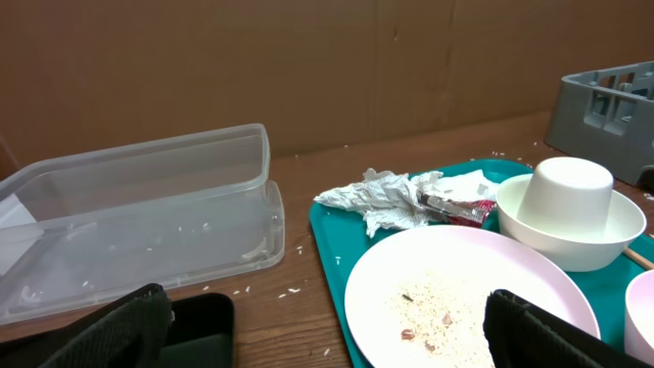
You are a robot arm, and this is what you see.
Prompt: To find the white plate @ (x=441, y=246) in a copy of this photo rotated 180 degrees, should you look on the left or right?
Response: left

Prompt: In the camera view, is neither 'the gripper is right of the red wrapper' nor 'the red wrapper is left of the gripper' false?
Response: no

